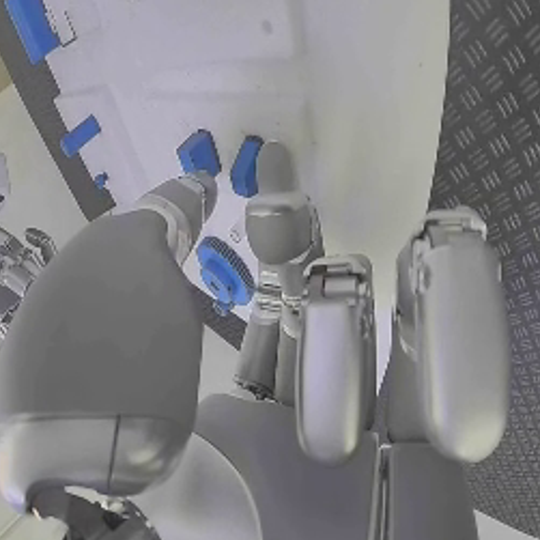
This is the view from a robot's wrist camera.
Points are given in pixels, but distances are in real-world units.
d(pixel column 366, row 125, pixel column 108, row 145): 22.9 cm
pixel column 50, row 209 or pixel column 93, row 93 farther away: pixel column 50, row 209
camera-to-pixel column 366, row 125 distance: 10.1 cm
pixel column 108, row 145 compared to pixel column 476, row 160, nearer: pixel column 476, row 160
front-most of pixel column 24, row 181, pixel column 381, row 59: pixel column 381, row 59
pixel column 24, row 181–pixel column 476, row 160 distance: 165.7 cm
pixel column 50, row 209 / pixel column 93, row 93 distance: 139.7 cm
